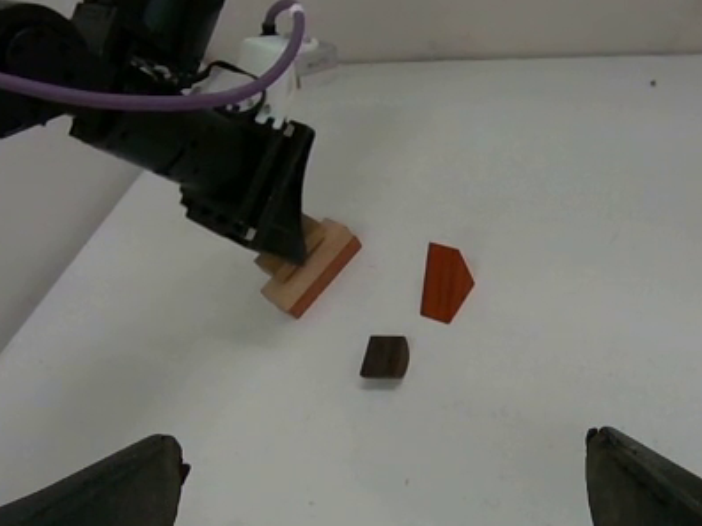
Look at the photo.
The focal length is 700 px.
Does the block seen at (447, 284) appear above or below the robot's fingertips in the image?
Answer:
above
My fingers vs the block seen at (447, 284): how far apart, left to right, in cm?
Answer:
right by 3.9 cm
